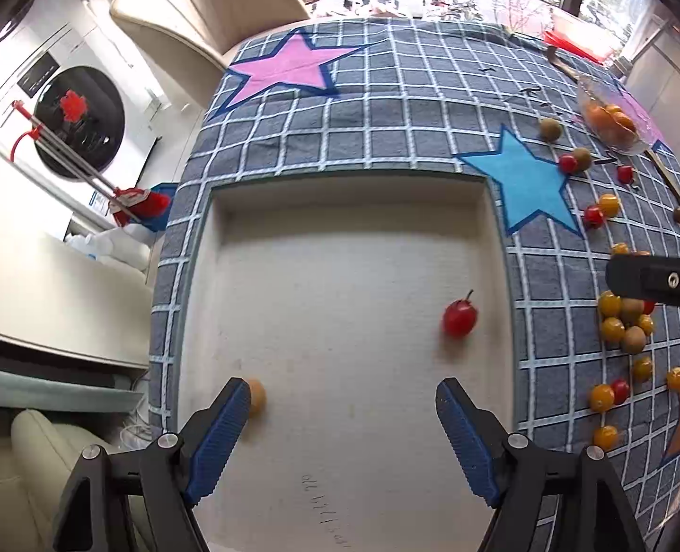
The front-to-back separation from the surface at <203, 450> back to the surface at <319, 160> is 7.3 inches.
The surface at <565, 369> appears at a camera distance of 6.3 inches.
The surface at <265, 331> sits 7.8 inches from the camera.
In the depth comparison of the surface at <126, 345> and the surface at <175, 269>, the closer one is the surface at <175, 269>.
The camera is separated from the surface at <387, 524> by 5.5 inches.
